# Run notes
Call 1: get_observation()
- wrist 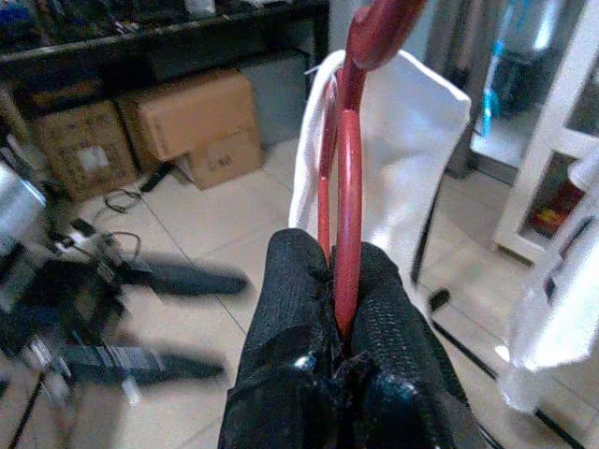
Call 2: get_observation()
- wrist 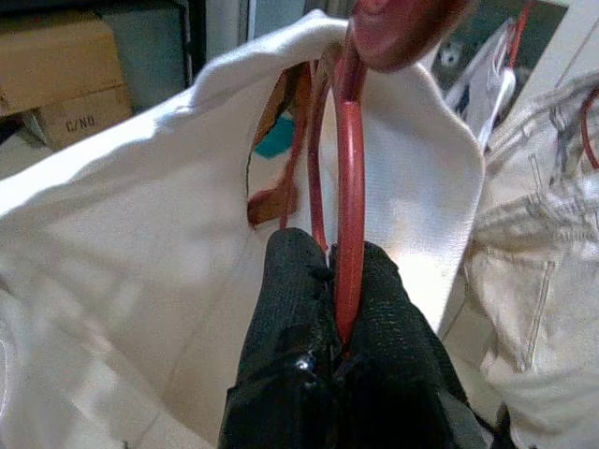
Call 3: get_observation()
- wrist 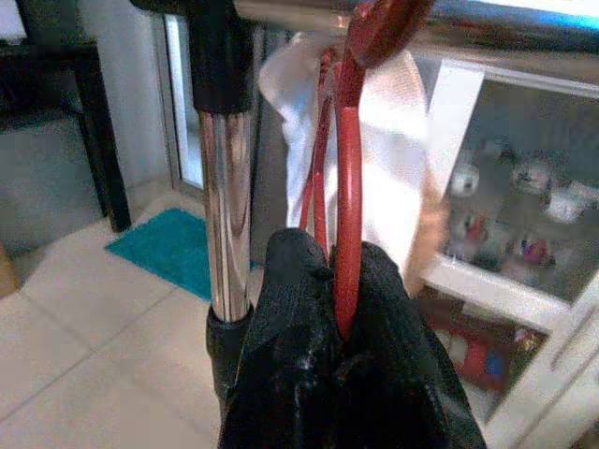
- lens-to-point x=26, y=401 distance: 0.91 m
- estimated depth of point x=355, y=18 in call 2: 0.06 m
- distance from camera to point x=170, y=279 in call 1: 0.24 m
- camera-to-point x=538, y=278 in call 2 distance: 0.45 m
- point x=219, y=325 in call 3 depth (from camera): 0.28 m
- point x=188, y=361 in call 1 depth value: 0.18 m
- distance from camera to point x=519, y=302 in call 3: 0.65 m
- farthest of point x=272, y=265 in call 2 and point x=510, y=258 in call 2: Point x=510, y=258 in call 2
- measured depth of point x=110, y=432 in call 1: 0.92 m
